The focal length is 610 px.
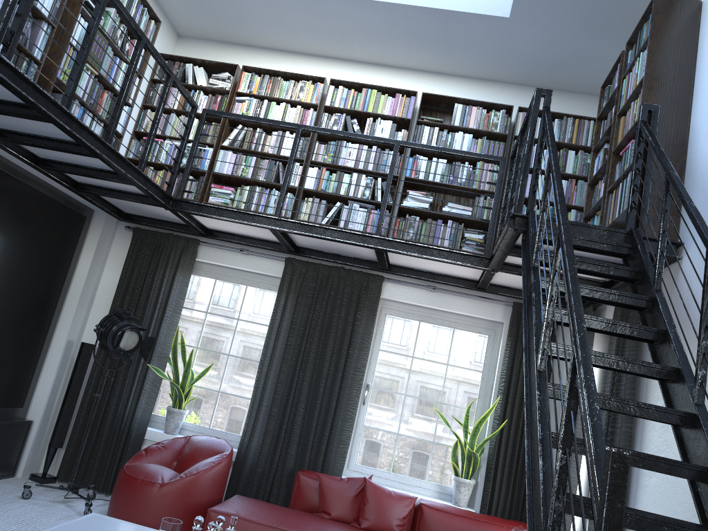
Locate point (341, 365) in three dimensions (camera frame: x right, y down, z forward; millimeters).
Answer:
(-112, 1089, 5358)

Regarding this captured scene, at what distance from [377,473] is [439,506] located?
2.33ft

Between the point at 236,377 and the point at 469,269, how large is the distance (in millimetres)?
2384

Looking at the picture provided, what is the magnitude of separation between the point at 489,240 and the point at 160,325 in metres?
3.10

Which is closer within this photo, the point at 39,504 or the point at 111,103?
the point at 39,504

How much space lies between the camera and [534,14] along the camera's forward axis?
16.2ft

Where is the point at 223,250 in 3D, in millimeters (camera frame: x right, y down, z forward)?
(-1253, 93, 5890)

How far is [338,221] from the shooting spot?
5.84 meters

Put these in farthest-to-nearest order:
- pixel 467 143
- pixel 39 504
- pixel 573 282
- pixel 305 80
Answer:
pixel 305 80
pixel 467 143
pixel 39 504
pixel 573 282

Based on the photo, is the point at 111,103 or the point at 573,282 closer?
the point at 573,282

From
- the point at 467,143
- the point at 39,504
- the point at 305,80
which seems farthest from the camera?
the point at 305,80

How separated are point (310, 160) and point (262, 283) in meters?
1.26

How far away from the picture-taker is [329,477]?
4785mm

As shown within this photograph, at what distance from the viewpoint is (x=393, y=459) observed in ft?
17.6

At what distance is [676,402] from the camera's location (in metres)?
2.41

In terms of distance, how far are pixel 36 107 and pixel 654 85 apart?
11.8ft

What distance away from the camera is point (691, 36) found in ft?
12.5

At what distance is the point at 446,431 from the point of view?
541cm

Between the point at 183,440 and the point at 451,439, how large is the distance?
2309mm

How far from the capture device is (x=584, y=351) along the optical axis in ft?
5.63

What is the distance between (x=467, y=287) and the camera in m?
5.51

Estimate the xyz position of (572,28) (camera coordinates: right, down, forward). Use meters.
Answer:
(1.78, -1.73, 5.01)

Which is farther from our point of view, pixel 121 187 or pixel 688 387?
pixel 121 187
